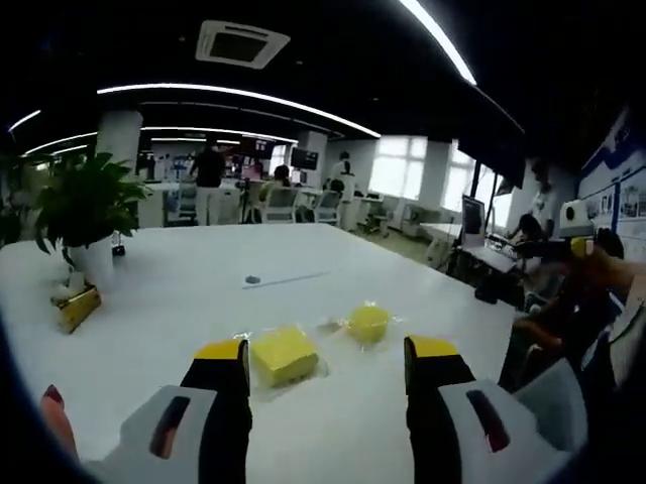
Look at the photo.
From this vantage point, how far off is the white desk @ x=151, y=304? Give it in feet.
Around 1.1 feet.
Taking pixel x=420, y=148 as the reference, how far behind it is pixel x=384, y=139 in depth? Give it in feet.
It's 2.5 feet deeper.
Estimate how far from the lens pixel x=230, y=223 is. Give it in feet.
Looks like 9.9 feet.
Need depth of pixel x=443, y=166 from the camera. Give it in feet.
14.4 feet, roughly.
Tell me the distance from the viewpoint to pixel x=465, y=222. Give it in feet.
2.7 feet.
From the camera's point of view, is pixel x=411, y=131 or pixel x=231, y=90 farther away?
It's pixel x=411, y=131.
